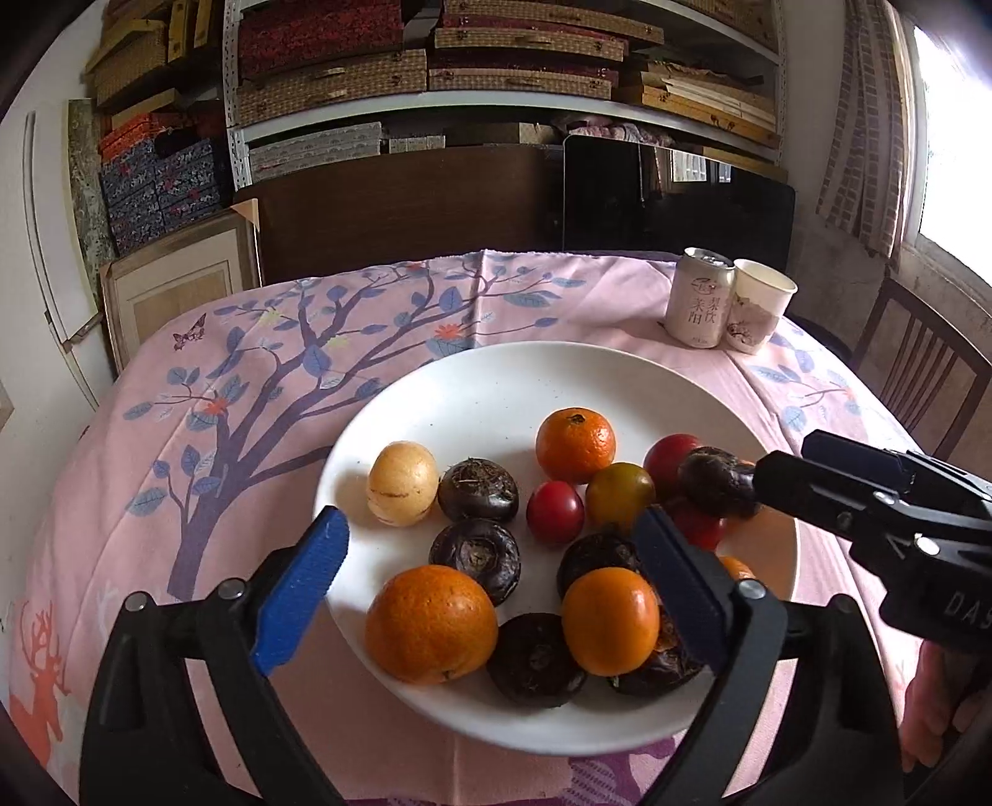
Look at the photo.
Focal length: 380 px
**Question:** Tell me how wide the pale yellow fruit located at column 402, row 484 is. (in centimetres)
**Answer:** Approximately 3.4 cm

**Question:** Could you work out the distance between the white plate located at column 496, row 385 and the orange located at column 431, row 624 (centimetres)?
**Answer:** Approximately 18.3 cm

